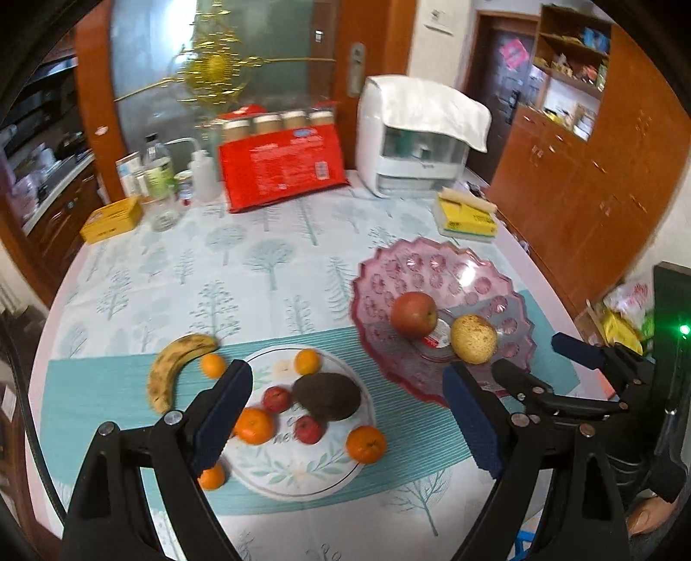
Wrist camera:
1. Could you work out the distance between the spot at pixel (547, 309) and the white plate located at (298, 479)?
540 mm.
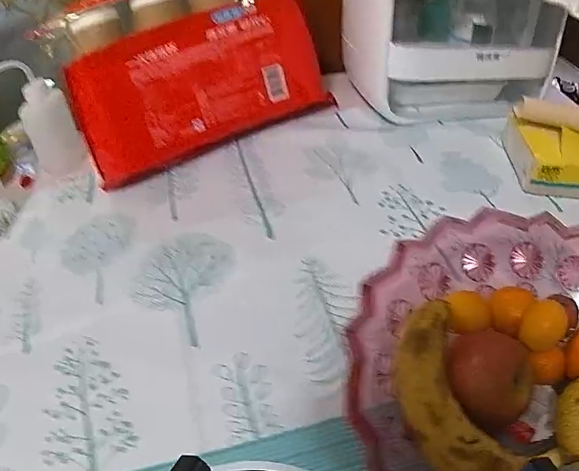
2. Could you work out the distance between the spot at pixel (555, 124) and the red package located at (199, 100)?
381 mm.
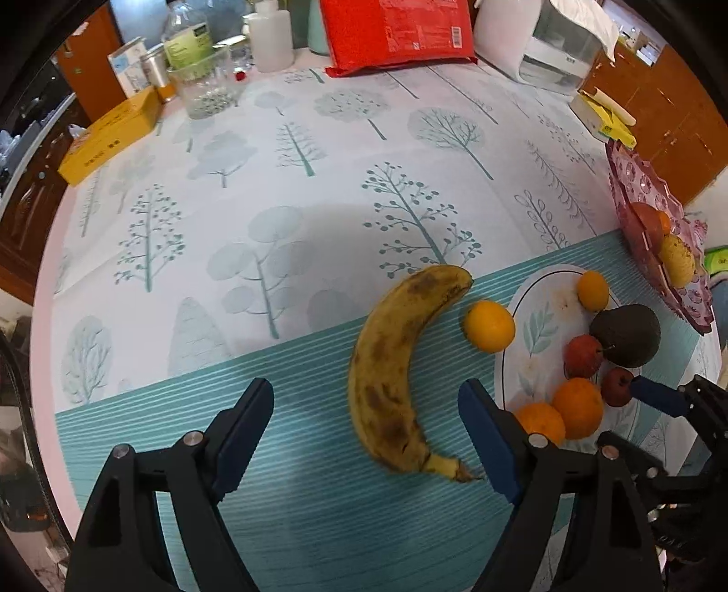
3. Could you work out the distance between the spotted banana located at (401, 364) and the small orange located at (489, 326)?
59 mm.
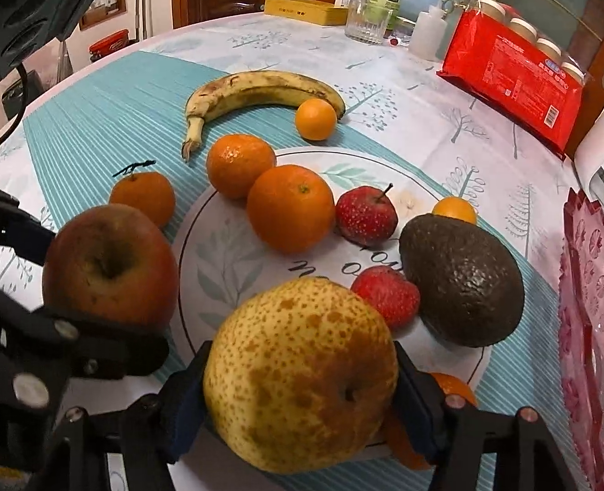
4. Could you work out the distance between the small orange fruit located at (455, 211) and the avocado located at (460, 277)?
64 mm.
